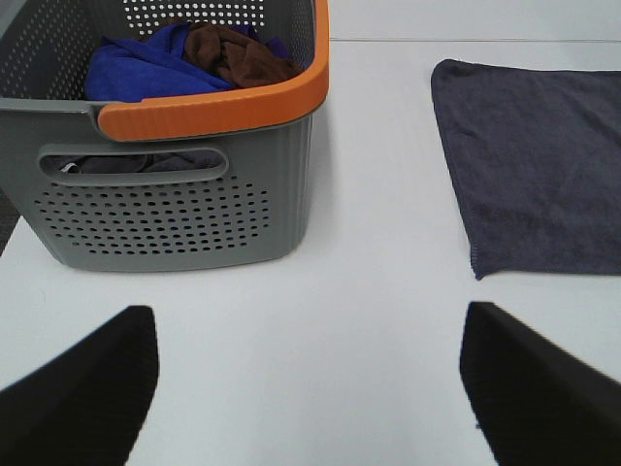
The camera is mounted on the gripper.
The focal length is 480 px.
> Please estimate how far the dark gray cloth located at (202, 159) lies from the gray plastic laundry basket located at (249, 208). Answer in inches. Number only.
2.9
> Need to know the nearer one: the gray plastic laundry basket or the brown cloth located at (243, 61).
gray plastic laundry basket
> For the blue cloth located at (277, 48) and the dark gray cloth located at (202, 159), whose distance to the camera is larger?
blue cloth
